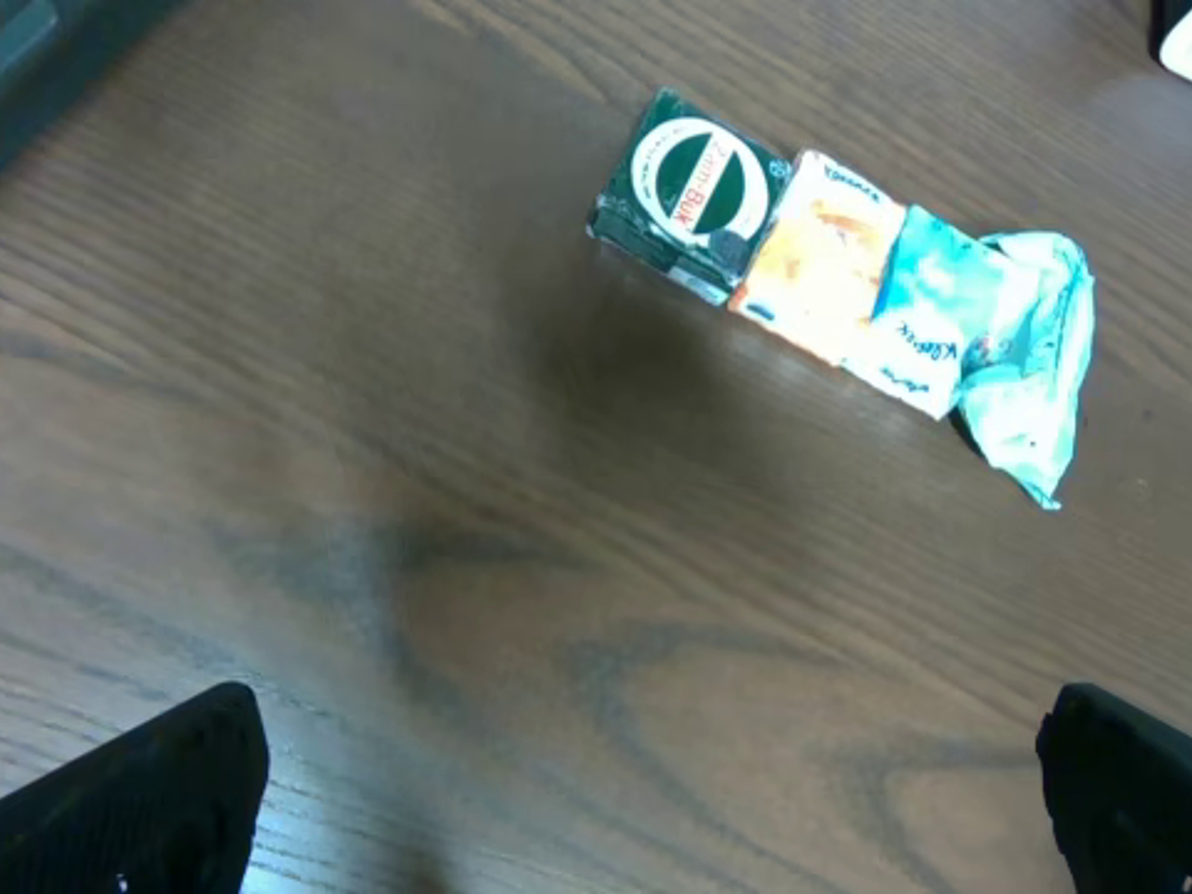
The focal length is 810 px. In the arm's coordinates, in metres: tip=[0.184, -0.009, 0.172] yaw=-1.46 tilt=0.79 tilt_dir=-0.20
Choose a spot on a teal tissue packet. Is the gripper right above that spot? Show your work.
Teal tissue packet: at (979, 343)
Spot straight below the gripper: (477, 700)
Error right in the picture ~ 0.184 m
Error up in the picture ~ 0.137 m
Picture right, in the arm's axes = (cos(yaw), sin(yaw)) = (cos(-1.46), sin(-1.46)) = (0.111, -0.994)
Picture up, in the arm's axes = (-sin(yaw), cos(yaw)) = (0.994, 0.111)
Move = error right * picture right + error up * picture up = 0.184 * (0.111, -0.994) + 0.137 * (0.994, 0.111) = (0.157, -0.168) m
New position = tip + move = (0.184, -0.009) + (0.157, -0.168) = (0.341, -0.177) m
Length of the move = sqrt(0.157**2 + (-0.168)**2) = 0.230 m
Lined up (within 0.02 m)? 0.230 >= 0.02, so no
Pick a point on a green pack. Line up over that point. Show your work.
Green pack: at (681, 212)
Spot straight below the gripper: (477, 700)
Error right in the picture ~ 0.061 m
Error up in the picture ~ 0.176 m
Picture right, in the arm's axes = (cos(yaw), sin(yaw)) = (cos(-1.46), sin(-1.46)) = (0.111, -0.994)
Picture up, in the arm's axes = (-sin(yaw), cos(yaw)) = (0.994, 0.111)
Move = error right * picture right + error up * picture up = 0.061 * (0.111, -0.994) + 0.176 * (0.994, 0.111) = (0.182, -0.041) m
New position = tip + move = (0.184, -0.009) + (0.182, -0.041) = (0.366, -0.050) m
Length of the move = sqrt(0.182**2 + (-0.041)**2) = 0.187 m
Lined up before moving (within 0.02 m)? 0.187 >= 0.02, so no
